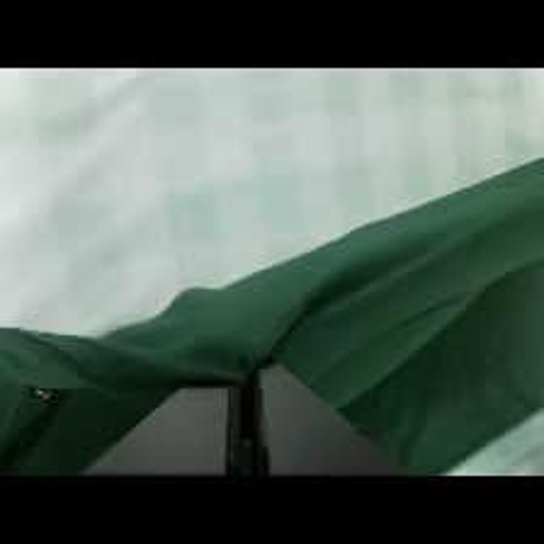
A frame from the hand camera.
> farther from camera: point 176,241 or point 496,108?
Point 496,108
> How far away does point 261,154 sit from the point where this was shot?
About 17.6 inches
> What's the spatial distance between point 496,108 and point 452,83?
About 2.6 inches
